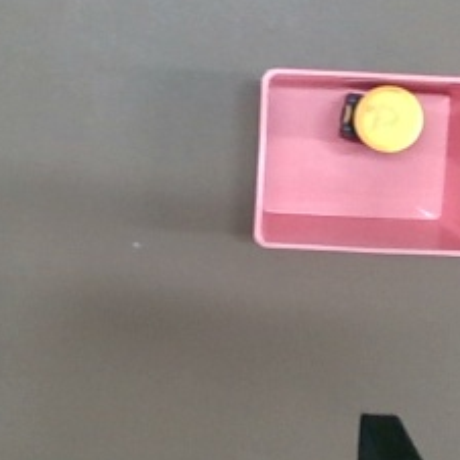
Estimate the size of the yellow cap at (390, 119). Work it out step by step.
Physical size: about 4.1 cm
Edges: (353, 119), (422, 119)
Apparent size = 422 - 353 = 69 px
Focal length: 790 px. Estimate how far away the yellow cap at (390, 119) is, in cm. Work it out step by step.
Distance from the camera = focal length * physical size / apparent size = 790 * 4.1 / 69 = 46.9 cm
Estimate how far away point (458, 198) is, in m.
0.53
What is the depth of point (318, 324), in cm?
56.1
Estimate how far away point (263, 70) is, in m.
0.55
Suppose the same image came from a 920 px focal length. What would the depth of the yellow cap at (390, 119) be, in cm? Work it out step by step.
Distance from the camera = focal length * physical size / apparent size = 920 * 4.1 / 69 = 54.7 cm
